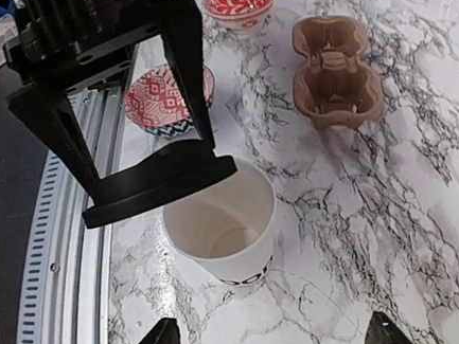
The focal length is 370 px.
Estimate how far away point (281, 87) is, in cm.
49.6
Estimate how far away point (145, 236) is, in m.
0.376
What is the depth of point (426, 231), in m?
0.348
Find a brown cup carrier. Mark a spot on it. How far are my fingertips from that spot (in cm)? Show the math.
Where the fingertips would meet: at (273, 335), depth ~ 9.4 cm
Brown cup carrier: at (337, 90), depth ~ 46.6 cm
Ahead = object depth - fingertip depth = 46.6 - 9.4 = 37.2 cm
Right of the fingertips ~ 8.8 cm
Down from the fingertips ~ -13.1 cm
Distance = sqrt(ahead**2 + right**2 + down**2) = sqrt(37.2**2 + 8.8**2 + (-13.1)**2) = 40.4 cm
